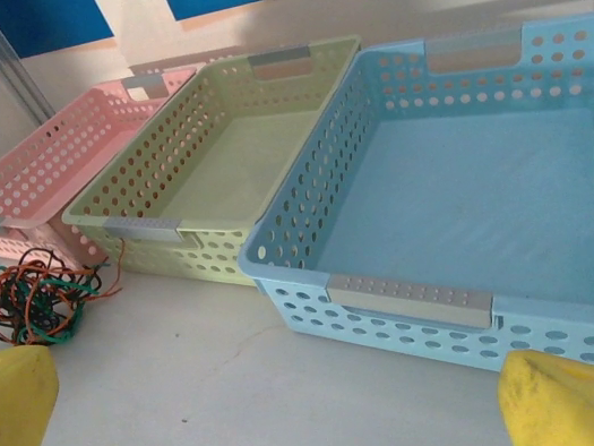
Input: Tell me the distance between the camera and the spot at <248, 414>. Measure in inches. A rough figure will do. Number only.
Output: 11
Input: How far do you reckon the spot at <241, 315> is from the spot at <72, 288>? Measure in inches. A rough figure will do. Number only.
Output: 6
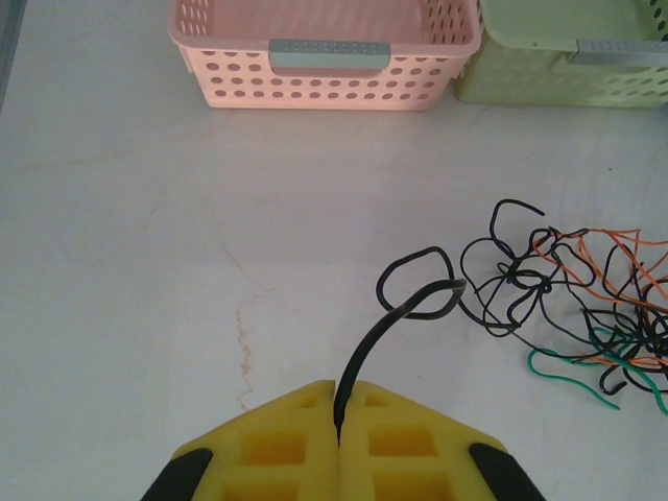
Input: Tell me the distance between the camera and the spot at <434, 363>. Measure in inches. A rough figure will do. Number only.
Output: 12
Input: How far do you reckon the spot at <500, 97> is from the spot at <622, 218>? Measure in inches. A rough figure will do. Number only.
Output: 6
